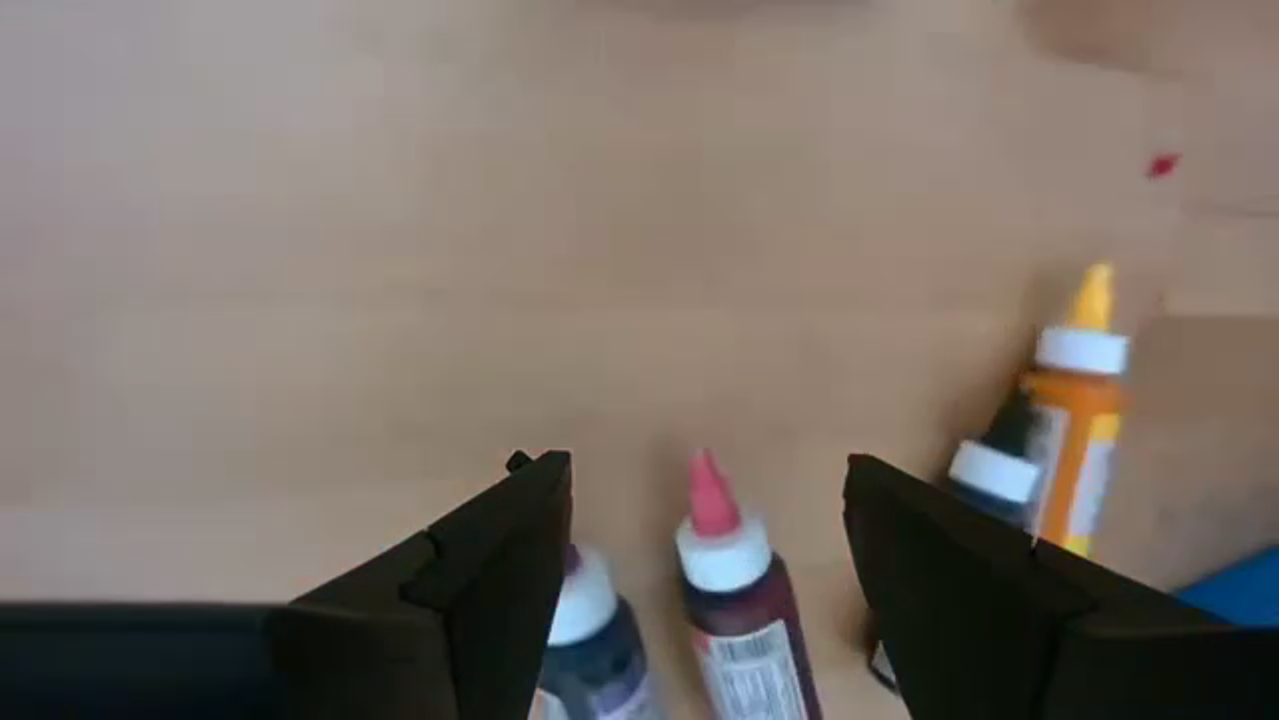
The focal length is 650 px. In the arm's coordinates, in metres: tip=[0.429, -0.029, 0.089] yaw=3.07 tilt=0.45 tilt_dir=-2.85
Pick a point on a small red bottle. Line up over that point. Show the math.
Small red bottle: at (740, 593)
Where the gripper would land: (551, 377)
Error right in the picture ≈ 0.050 m
Error up in the picture ≈ -0.067 m
Picture right, in the arm's axes = (cos(yaw), sin(yaw)) = (cos(3.07), sin(3.07)) = (-0.997, 0.072)
Picture up, in the arm's axes = (-sin(yaw), cos(yaw)) = (-0.072, -0.997)
Move = error right * picture right + error up * picture up = 0.050 * (-0.997, 0.072) + (-0.067) * (-0.072, -0.997) = (-0.045, 0.070) m
New position = tip + move = (0.429, -0.029) + (-0.045, 0.070) = (0.384, 0.041) m
Length of the move = sqrt((-0.045)^2 + 0.070^2) = 0.083 m
Already lined up (within 0.02 m)? 0.083 >= 0.02, so no
